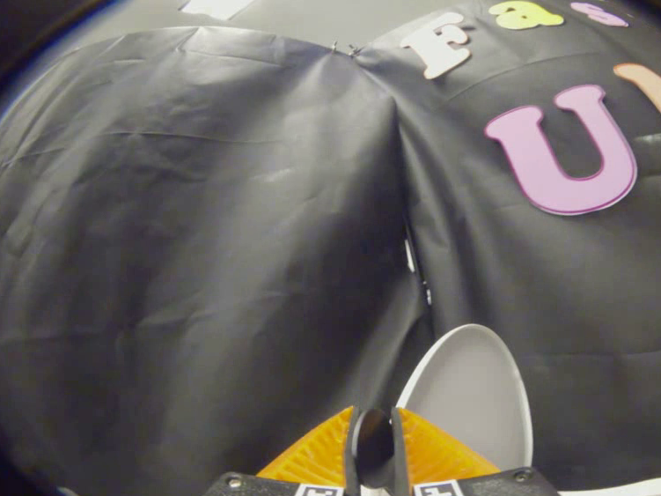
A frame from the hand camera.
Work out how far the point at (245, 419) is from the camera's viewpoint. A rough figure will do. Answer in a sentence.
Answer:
The point at (245, 419) is at a depth of 339 mm.
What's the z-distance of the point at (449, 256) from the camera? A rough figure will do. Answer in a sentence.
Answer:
From the lens, the point at (449, 256) is about 535 mm away.
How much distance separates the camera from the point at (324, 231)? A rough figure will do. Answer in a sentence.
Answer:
The point at (324, 231) sits 532 mm from the camera.
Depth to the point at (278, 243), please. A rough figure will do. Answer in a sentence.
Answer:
The estimated depth of the point at (278, 243) from the camera is 508 mm.
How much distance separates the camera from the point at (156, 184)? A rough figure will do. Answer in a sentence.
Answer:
Looking through the camera, the point at (156, 184) is about 526 mm away.
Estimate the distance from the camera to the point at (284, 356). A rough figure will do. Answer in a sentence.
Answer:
In camera coordinates, the point at (284, 356) has a depth of 411 mm.
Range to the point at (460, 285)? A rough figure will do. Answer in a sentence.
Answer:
Along the camera's viewing axis, the point at (460, 285) is 506 mm out.
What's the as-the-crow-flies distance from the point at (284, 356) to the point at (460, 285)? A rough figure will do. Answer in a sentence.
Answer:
The distance of the point at (284, 356) from the point at (460, 285) is about 360 mm.
